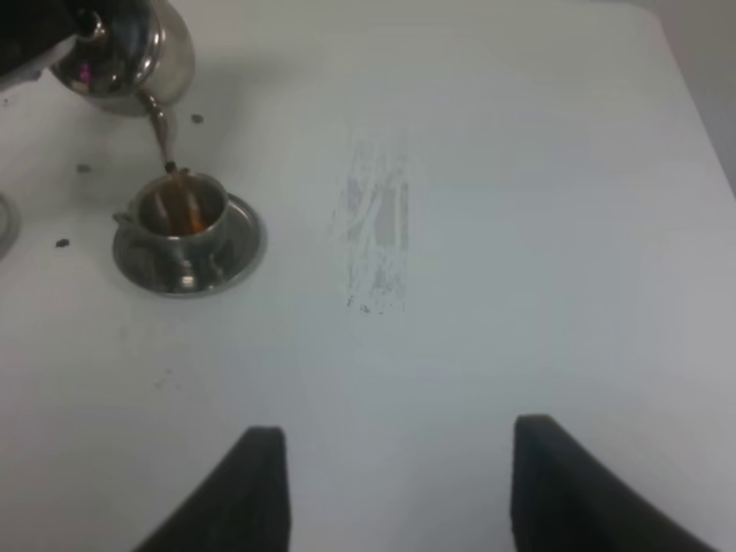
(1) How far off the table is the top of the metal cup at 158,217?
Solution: ~5.0 cm
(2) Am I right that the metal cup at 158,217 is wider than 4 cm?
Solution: yes
